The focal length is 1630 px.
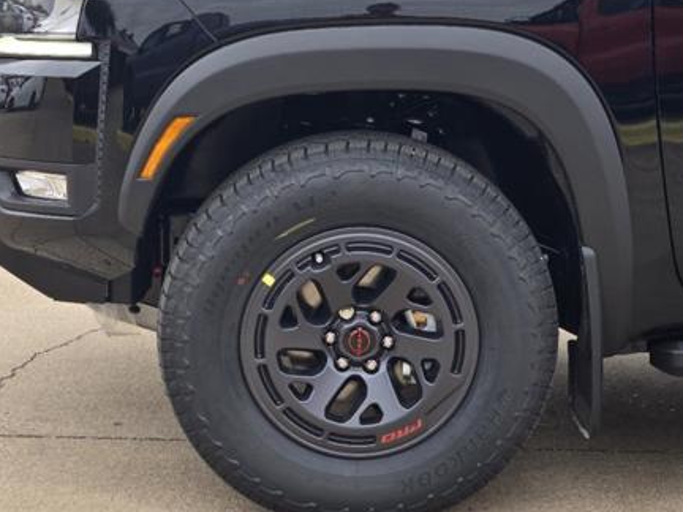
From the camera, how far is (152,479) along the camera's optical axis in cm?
419

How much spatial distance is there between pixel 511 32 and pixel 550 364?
0.76m

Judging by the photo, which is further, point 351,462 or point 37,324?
point 37,324

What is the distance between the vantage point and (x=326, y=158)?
3706mm

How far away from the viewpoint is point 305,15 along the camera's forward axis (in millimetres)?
3640

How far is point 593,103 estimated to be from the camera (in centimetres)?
364

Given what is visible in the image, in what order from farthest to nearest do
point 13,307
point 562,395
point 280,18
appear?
1. point 13,307
2. point 562,395
3. point 280,18

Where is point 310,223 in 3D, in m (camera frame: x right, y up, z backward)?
(-0.07, 0.07, -3.68)

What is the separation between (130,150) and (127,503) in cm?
90

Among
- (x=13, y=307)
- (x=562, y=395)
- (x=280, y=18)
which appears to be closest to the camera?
(x=280, y=18)

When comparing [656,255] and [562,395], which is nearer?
[656,255]

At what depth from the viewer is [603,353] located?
12.5 ft

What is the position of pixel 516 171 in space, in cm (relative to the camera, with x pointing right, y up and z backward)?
(43, 21, -399)

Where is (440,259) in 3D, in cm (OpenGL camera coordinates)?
(22, -1, -370)

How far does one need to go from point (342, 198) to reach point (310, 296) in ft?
0.80

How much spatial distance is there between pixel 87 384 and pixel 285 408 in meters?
1.46

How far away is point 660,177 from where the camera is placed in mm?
3693

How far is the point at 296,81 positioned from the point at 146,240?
0.57 m

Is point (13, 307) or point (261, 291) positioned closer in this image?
point (261, 291)

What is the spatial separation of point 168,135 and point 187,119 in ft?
0.18

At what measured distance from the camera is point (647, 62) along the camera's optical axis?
364cm

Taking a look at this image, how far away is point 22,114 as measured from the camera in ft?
12.4

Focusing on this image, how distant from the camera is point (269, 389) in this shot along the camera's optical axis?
3753 mm
